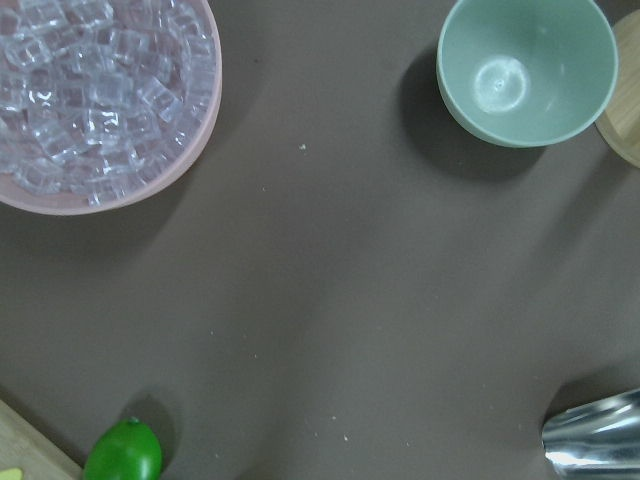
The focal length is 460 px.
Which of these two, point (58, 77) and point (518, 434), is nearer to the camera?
point (58, 77)

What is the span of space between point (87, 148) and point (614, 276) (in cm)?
43.4

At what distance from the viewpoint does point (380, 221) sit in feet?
1.28

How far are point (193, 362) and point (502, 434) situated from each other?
0.26 metres

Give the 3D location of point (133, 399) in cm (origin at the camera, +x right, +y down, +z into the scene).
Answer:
(-15.6, 13.4, 38.5)

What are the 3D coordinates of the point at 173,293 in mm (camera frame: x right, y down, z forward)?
(-124, 46, 389)

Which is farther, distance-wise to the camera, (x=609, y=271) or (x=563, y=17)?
(x=609, y=271)

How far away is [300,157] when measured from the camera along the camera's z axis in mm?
394

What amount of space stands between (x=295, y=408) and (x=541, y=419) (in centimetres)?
20.4

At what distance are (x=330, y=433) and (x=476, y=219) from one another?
21.6cm

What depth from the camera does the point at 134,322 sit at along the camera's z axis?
388 mm

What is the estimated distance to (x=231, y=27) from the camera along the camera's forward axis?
0.40 m

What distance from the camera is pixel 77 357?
386 millimetres

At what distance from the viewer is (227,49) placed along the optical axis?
15.73 inches

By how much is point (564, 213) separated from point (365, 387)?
22.2cm

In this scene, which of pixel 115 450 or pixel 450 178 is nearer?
pixel 115 450

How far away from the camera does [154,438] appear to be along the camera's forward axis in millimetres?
365

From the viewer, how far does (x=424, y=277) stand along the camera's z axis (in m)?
0.39

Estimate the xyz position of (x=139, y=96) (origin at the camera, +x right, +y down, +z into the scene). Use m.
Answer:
(-0.137, -0.107, 0.349)

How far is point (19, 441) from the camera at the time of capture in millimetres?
369

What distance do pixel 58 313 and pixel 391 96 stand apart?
0.34 m
